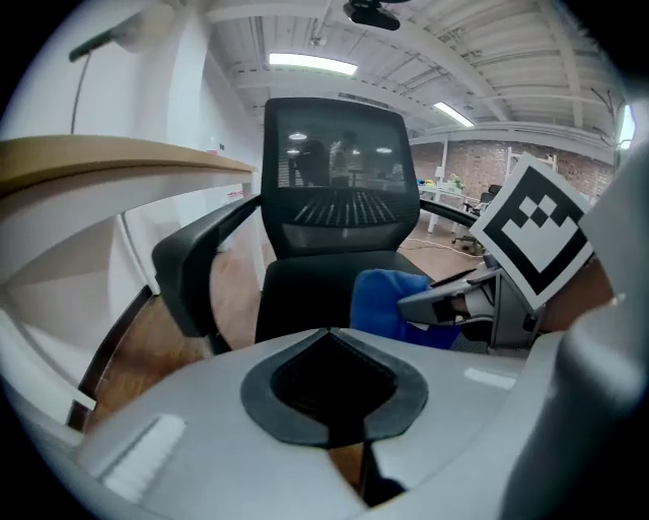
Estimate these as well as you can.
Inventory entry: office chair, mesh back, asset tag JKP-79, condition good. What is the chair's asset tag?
The chair's asset tag is JKP-79.
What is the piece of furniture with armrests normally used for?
It is normally used for sitting on, often at a desk.
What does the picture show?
A wide-angle view from a gripper shows a black office chair beside a desk, with something blue and a black-and-white patterned marker to the right.
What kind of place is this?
It looks like an open office or workspace with a wooden floor.
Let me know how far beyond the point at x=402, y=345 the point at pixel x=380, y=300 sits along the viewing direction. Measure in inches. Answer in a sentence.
My estimate is 4.3 inches.
